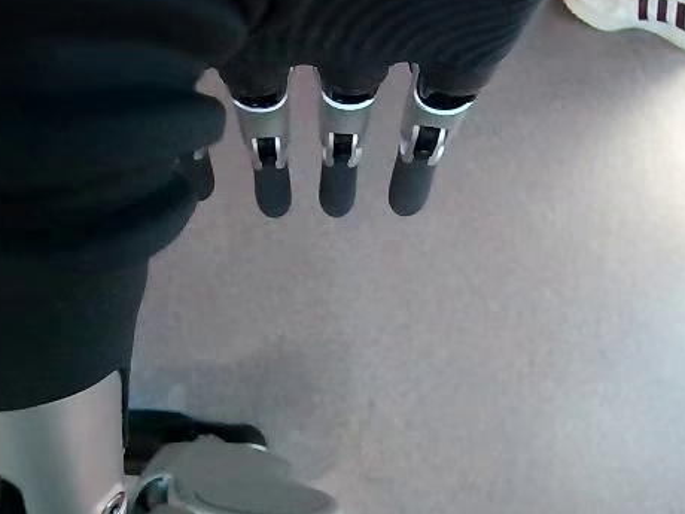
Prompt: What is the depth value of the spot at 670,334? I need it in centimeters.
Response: 69.5 cm

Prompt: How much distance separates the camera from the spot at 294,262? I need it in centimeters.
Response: 61.7 cm

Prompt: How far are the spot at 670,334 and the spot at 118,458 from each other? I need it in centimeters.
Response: 78.7 cm

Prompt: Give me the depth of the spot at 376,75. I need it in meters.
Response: 0.150 m

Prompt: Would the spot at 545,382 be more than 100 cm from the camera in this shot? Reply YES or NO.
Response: NO

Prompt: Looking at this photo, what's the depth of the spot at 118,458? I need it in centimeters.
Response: 8.2 cm

